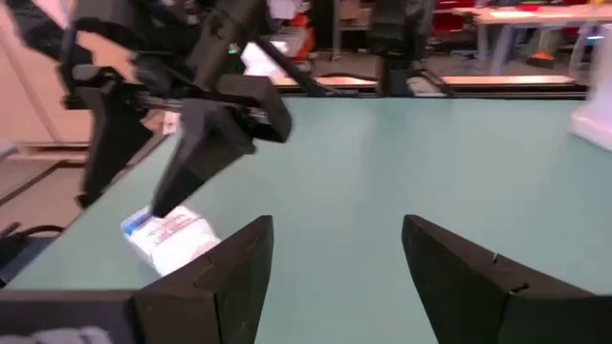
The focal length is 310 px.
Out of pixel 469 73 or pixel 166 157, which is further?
pixel 469 73

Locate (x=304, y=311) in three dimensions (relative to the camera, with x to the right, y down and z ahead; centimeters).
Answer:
(-0.2, 9.9, 22.1)

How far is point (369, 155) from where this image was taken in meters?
0.398

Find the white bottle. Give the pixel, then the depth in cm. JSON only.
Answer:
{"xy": [171, 237], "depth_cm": 22.9}

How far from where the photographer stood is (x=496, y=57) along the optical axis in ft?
7.829

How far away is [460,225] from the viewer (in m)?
0.288

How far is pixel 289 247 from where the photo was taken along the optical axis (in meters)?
0.273

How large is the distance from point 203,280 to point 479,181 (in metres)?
0.356

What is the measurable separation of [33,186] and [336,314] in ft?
7.581

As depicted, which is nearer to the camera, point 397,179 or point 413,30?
point 397,179

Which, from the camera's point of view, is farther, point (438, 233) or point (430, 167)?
point (430, 167)

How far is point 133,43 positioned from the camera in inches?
7.95

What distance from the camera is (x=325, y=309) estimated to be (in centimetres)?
22.3

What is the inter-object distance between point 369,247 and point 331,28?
4.094 meters

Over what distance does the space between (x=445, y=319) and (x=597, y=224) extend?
310 mm

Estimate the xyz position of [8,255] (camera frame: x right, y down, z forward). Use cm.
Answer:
(-24.2, 6.6, 24.8)

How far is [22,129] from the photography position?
2.021m

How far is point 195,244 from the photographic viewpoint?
232 millimetres
